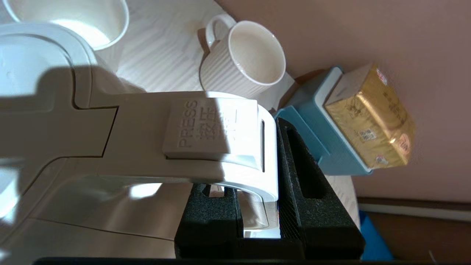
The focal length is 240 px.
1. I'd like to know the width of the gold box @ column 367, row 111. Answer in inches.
Approximately 3.8 in.
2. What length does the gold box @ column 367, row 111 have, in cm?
Approximately 16.6 cm.
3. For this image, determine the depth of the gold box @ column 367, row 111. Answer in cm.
Approximately 33.0 cm.
